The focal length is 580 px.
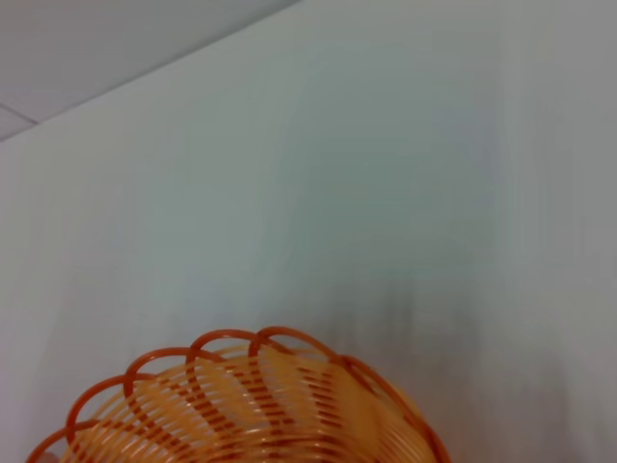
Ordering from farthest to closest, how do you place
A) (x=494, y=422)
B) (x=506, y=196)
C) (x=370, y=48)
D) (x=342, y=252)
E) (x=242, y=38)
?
(x=242, y=38), (x=370, y=48), (x=342, y=252), (x=506, y=196), (x=494, y=422)

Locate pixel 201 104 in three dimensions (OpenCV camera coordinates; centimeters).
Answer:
(-7.6, -8.6, 39.5)

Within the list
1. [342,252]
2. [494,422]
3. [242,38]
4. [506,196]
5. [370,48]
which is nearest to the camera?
[494,422]

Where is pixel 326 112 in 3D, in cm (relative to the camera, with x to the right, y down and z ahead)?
(0.6, -6.7, 32.4)

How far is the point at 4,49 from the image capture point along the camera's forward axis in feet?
1.399

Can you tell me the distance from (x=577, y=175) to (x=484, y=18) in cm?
9.9

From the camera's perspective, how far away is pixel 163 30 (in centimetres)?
39.9

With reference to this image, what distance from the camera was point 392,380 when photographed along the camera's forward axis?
246 mm

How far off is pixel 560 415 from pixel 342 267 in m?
0.114

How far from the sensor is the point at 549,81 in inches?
9.96

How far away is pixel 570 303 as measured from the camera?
0.217 meters

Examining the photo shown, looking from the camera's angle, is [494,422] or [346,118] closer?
[494,422]

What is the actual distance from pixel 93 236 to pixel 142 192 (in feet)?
0.166

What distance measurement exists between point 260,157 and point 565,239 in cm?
17.9

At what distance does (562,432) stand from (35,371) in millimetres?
336

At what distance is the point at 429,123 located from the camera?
28.1 cm

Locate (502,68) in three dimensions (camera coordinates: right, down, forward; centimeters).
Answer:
(8.6, -7.5, 26.9)

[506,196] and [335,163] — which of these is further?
[335,163]

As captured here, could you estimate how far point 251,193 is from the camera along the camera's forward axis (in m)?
0.337

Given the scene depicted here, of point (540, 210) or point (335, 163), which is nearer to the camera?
point (540, 210)

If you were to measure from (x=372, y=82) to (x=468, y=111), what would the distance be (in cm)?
6.2

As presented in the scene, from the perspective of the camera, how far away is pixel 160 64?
435mm

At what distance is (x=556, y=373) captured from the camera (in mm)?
211
